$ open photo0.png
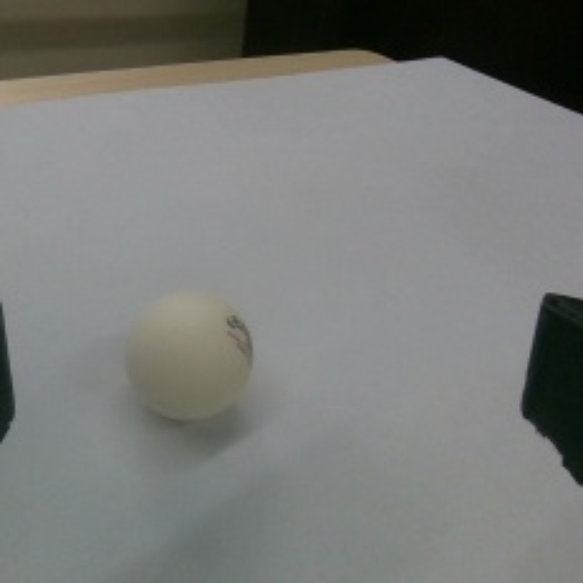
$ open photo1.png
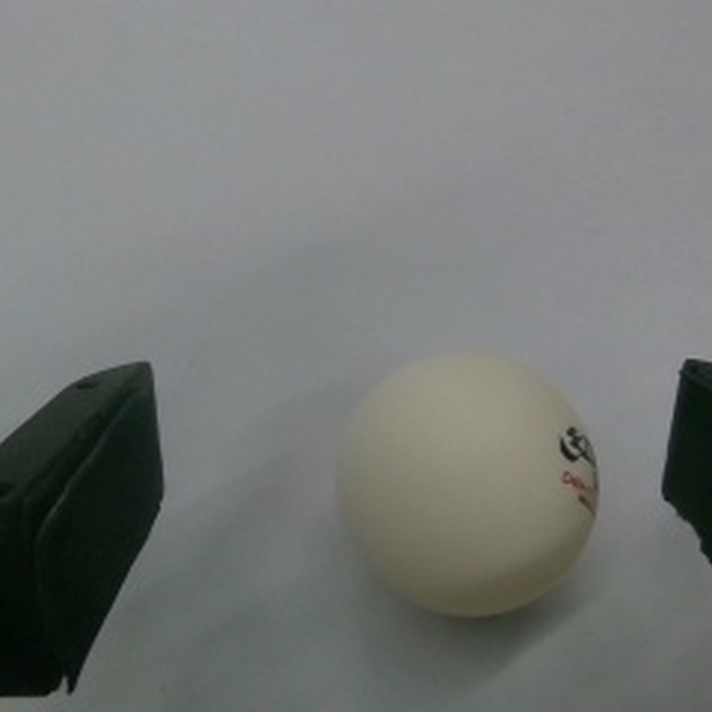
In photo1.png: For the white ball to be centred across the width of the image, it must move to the left.
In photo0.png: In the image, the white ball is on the left.
